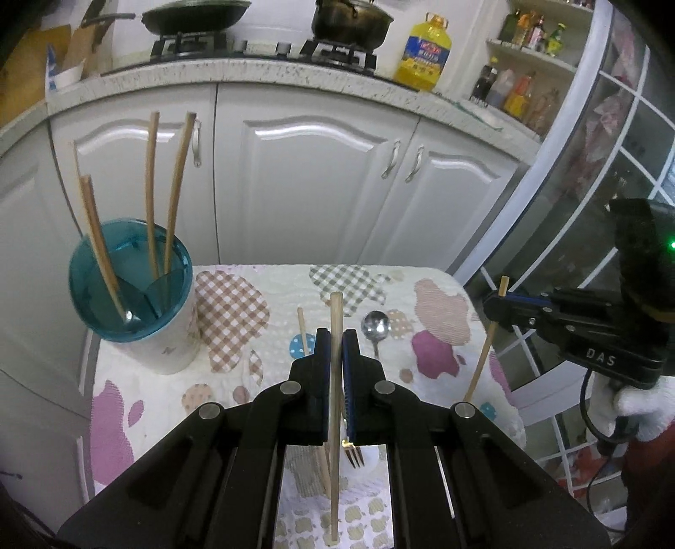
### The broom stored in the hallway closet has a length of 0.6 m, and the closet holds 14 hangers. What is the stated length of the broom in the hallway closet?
The stated length of the broom is 0.6 m.

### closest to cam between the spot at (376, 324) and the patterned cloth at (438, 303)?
The spot at (376, 324).

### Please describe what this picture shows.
The picture shows a black gripper holding a chopstick above a table with a patterned cover in a kitchen, while a second gripper at the right holds another chopstick.

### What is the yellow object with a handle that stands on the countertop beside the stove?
A bottle of cooking oil

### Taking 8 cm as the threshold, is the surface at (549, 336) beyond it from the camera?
Yep.

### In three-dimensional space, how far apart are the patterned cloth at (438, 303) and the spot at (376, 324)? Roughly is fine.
14 cm.

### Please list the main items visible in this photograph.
Chopsticks, a container, a spoon, a fork, a tablecloth, cabinets, a stove, cookware, bottles and grippers

